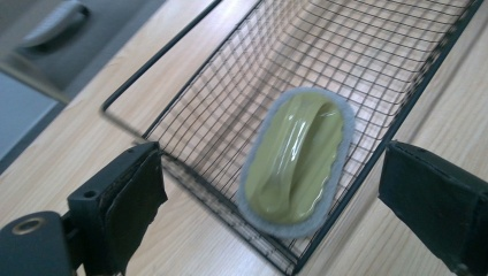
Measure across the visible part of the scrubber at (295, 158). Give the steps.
True size ≈ 13.2 cm
Endpoints: (271, 234), (317, 89)
Size in pixels = √((317 - 271)² + (234 - 89)²) = 152 px
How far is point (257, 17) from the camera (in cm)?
31.3
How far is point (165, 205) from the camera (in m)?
0.254
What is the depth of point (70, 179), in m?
0.303
